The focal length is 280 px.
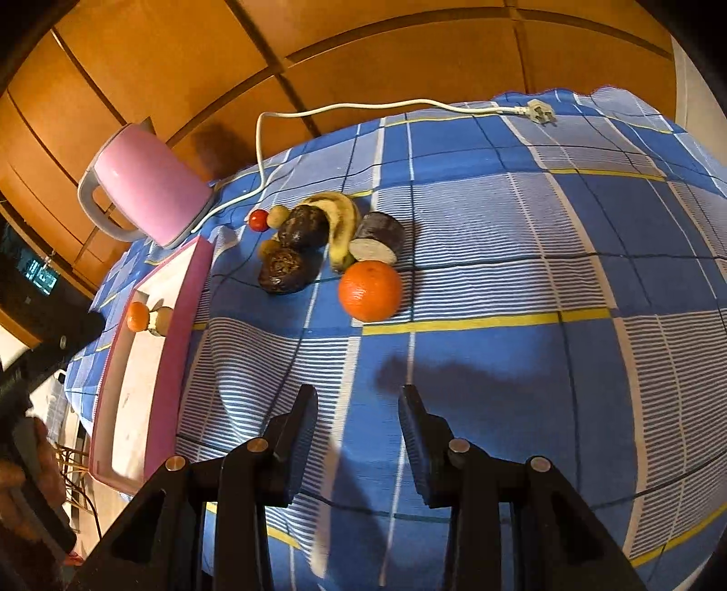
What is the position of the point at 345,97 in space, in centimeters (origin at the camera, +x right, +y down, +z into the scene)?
(-2.1, -35.9, 35.4)

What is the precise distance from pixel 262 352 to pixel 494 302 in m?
0.154

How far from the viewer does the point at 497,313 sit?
0.151 m

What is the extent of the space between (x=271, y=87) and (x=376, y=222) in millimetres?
392

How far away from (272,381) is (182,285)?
16.8cm

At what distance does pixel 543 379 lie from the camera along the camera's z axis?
0.121 meters

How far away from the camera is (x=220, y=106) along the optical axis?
0.361 meters

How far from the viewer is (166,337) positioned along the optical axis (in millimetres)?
211

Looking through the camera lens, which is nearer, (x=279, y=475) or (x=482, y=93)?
(x=279, y=475)

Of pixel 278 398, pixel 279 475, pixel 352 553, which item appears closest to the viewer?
pixel 279 475

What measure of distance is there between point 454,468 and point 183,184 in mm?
503

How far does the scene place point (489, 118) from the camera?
266 millimetres

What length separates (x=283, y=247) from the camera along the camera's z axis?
0.236m

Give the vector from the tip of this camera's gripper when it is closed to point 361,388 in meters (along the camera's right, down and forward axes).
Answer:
(0.001, 0.005, 0.030)

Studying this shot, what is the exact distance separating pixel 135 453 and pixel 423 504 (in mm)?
284

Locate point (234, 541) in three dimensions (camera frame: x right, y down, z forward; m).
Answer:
(-0.027, 0.048, 0.041)

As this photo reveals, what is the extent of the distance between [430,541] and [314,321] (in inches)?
6.29

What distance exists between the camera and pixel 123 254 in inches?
27.82

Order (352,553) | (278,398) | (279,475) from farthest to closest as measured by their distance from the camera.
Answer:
(278,398) > (352,553) > (279,475)

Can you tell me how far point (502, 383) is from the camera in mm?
130

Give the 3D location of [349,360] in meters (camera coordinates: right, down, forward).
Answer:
(-0.005, 0.027, 0.173)

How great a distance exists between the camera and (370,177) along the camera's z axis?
0.894 feet

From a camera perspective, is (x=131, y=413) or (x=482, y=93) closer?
(x=131, y=413)

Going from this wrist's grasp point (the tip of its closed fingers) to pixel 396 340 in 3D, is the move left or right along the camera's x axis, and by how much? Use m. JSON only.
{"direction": "right", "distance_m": 0.022}

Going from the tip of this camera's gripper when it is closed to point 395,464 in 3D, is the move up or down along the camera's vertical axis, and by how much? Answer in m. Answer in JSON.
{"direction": "down", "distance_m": 0.038}

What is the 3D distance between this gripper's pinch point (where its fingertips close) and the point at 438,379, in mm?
46
